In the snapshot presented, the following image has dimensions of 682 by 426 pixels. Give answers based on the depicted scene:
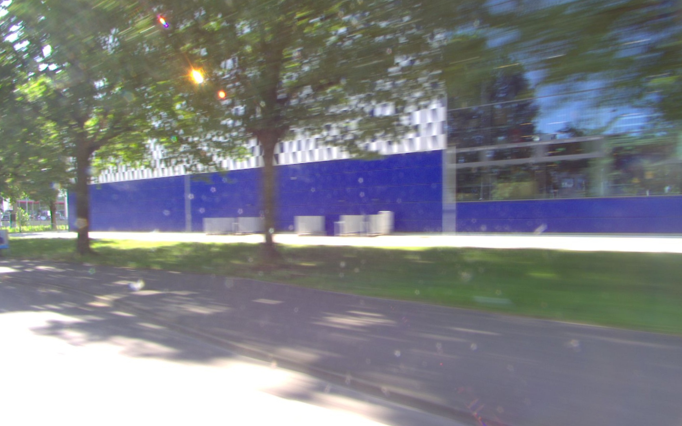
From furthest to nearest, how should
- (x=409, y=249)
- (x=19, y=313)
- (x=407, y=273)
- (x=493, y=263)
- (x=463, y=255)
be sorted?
(x=409, y=249), (x=463, y=255), (x=493, y=263), (x=407, y=273), (x=19, y=313)

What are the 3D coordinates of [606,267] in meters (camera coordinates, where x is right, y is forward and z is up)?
(6.92, 10.20, -1.36)

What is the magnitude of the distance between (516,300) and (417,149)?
18388mm

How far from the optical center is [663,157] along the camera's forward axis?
27734 mm

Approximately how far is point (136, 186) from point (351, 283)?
1353 inches

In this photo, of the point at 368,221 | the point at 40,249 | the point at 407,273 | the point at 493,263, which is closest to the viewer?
the point at 407,273

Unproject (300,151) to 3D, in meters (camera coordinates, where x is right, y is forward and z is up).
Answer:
(-2.92, 27.43, 4.17)

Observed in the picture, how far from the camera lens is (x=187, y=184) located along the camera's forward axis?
1300 inches

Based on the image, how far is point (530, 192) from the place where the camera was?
20.8m

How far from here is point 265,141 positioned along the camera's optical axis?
11153 millimetres

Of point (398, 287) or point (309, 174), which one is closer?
point (398, 287)

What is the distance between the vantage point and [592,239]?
58.5ft

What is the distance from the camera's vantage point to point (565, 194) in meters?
20.1

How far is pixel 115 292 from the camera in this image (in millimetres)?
8304

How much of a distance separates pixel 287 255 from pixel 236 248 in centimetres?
391

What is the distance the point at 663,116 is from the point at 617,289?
5453 millimetres

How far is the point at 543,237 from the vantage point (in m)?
19.4

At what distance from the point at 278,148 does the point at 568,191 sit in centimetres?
1596

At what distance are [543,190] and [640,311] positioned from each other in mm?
16760

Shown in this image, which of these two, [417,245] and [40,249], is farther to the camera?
[40,249]

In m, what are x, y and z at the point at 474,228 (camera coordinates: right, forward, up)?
(7.54, 22.01, -0.88)

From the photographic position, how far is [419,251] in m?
14.3

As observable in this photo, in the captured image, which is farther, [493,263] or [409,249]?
[409,249]
